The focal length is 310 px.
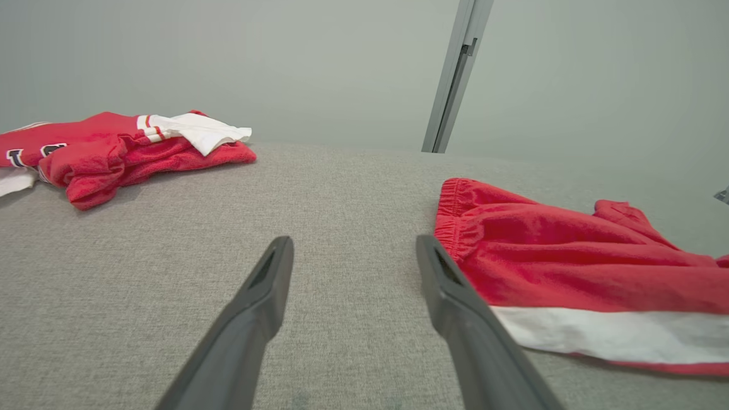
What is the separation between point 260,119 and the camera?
690 millimetres

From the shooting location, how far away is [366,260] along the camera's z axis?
0.232 meters

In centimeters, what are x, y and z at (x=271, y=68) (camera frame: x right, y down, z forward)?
(-18.7, -27.5, 63.7)

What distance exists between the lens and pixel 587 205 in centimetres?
35.9

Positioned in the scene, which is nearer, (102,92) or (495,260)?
(495,260)

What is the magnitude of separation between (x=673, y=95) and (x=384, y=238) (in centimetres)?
95.8

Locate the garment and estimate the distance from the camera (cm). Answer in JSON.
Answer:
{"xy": [589, 265], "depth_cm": 19.9}

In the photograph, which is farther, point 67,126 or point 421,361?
point 67,126

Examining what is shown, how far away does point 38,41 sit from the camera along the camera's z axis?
1.822ft

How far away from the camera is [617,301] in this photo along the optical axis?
0.189 meters

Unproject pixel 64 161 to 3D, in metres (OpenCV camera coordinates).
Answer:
(-0.234, -0.034, 0.234)

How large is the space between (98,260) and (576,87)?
36.05 inches

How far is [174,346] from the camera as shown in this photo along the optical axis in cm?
16.2

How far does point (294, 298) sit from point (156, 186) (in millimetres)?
193

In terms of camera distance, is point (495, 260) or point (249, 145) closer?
point (495, 260)

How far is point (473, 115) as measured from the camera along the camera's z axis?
0.751m

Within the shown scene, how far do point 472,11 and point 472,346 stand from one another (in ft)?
2.383

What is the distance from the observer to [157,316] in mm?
175
